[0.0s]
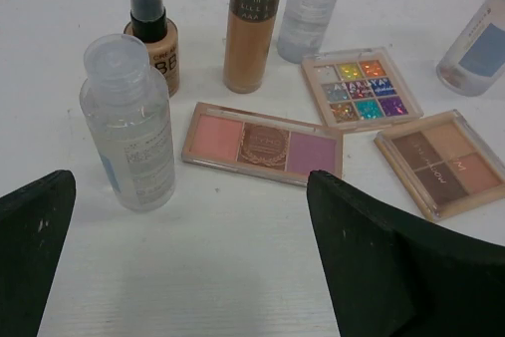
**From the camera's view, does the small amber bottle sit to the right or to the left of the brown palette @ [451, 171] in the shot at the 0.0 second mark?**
left

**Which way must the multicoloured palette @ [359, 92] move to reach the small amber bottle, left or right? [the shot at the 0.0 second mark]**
left

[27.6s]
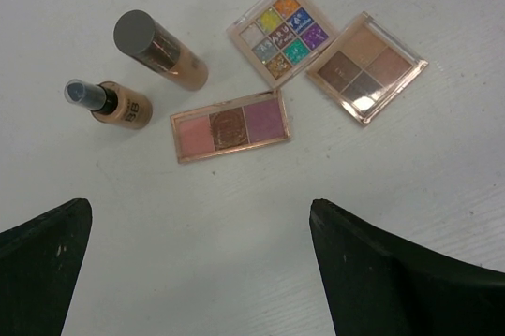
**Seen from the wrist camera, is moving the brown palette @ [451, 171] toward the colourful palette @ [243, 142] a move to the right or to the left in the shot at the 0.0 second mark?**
left

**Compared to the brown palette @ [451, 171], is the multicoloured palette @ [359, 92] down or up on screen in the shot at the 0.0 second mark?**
up

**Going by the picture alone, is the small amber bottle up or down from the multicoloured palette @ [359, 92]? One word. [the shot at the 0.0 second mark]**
up

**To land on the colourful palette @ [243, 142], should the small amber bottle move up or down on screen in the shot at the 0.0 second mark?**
down

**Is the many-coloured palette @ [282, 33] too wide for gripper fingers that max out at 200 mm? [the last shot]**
nope

